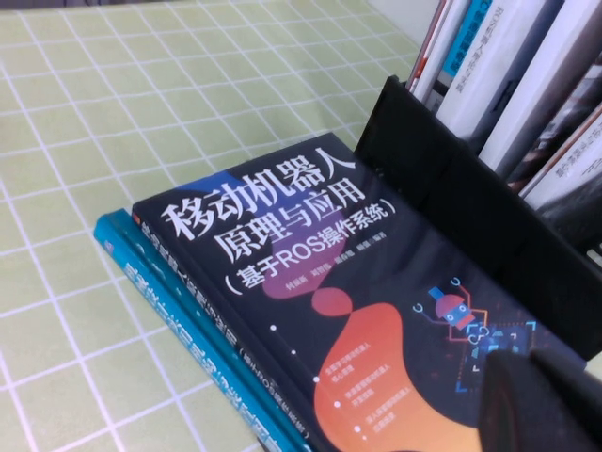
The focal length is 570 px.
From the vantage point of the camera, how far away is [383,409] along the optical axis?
29.9 cm

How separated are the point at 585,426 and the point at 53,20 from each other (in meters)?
0.62

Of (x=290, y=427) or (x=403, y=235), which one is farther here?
(x=403, y=235)

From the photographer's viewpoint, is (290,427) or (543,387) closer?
(543,387)

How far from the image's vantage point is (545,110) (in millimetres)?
395

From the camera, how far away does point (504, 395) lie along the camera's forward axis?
0.323ft

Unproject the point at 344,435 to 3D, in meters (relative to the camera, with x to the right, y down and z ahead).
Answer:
(0.026, 0.101, 0.285)

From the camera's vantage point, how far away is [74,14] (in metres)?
0.60

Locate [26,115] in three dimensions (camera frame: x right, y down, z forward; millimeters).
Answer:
(-222, -98, 478)

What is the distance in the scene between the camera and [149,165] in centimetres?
47.2

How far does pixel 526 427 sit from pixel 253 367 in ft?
0.76

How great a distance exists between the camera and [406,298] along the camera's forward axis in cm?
35.2

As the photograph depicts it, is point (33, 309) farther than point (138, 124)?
No

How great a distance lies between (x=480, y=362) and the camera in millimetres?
333

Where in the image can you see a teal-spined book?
[180, 330]

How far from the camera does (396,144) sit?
45.9 cm

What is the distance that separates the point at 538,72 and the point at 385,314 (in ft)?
0.63

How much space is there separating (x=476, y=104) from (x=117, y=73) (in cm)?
33.5
